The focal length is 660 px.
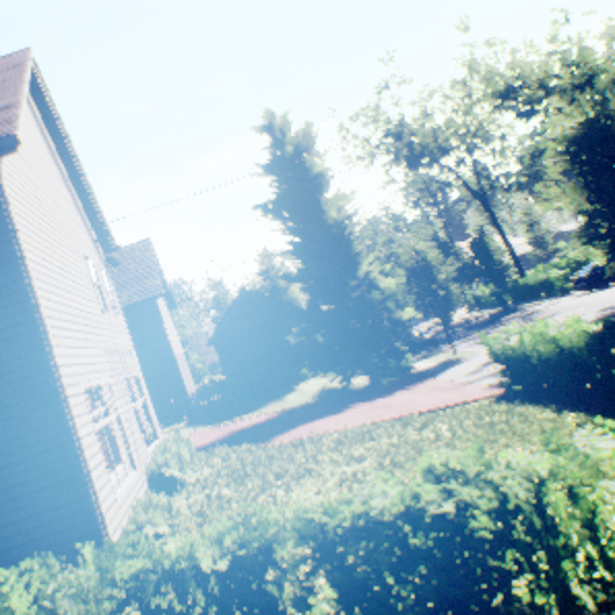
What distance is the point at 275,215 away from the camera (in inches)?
1318

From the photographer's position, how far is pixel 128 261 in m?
41.0

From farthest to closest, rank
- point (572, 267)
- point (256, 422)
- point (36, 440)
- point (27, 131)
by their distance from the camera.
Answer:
1. point (572, 267)
2. point (256, 422)
3. point (27, 131)
4. point (36, 440)

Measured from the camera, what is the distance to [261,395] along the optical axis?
35.8 meters

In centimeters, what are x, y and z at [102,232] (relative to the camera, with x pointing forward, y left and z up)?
(1974, 643, 237)

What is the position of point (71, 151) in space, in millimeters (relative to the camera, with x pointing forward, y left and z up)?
(17229, 6571, 4355)

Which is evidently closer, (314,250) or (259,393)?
(314,250)

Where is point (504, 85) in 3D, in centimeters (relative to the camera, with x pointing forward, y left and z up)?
(3801, -1052, 1237)

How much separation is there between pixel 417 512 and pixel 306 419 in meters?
19.5

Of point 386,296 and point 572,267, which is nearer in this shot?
point 386,296

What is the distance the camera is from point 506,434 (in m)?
15.4

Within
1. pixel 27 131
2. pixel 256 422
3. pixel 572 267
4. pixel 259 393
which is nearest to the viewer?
pixel 27 131

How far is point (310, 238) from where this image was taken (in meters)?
33.3

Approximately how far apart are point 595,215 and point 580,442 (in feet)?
38.9

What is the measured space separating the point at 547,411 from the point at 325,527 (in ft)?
39.2

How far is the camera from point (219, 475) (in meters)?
14.5

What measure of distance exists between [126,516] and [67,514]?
176cm

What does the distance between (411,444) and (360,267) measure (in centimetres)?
1818

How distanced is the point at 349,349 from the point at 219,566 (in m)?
25.9

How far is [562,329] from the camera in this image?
61.1 ft

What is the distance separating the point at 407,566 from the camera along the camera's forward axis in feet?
21.4

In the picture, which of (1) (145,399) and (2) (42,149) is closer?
(2) (42,149)

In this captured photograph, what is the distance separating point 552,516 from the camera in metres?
7.07
